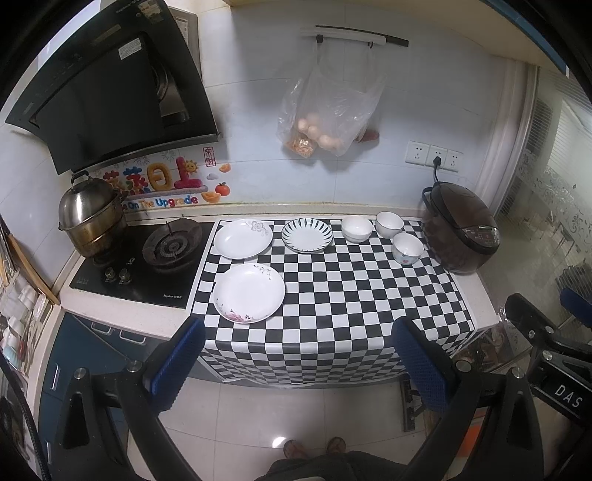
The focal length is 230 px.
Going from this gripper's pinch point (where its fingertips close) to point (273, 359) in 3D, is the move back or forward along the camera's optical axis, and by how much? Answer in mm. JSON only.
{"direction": "forward", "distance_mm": 430}

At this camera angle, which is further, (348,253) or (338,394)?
(338,394)

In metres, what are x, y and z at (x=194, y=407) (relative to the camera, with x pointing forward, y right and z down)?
(0.972, -0.585, 0.895)

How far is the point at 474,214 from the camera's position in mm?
571

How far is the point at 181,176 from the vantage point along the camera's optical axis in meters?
0.811

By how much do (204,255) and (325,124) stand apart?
58.7cm

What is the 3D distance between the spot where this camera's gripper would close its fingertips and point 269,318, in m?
0.491

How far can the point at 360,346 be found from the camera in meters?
0.530

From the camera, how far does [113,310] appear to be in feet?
1.874

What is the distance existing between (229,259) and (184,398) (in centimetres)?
97.6

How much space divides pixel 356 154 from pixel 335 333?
60.4cm

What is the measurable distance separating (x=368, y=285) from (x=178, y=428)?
1281mm

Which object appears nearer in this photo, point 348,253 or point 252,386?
point 348,253

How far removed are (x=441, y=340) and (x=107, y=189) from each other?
50.05 inches

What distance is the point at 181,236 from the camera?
0.798 m

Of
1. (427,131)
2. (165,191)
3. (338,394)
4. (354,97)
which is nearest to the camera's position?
(354,97)

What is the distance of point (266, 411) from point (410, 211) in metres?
1.243

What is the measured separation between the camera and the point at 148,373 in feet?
0.214

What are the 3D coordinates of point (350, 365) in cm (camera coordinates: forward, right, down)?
(59.9, 16.1, 33.8)

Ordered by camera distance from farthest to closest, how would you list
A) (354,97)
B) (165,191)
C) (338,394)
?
(338,394) > (165,191) > (354,97)

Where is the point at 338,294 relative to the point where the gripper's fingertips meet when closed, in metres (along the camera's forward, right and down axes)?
(0.516, 0.124, 0.092)

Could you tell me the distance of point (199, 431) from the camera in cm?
86.6

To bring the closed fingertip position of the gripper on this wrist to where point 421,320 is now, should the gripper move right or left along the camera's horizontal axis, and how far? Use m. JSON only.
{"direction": "right", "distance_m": 0.367}

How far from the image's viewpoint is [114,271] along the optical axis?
662 mm

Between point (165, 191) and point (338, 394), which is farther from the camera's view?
point (338, 394)

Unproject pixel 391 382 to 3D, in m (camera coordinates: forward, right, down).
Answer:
(1.087, 0.558, 0.771)

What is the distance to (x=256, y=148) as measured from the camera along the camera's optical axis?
2.430 ft
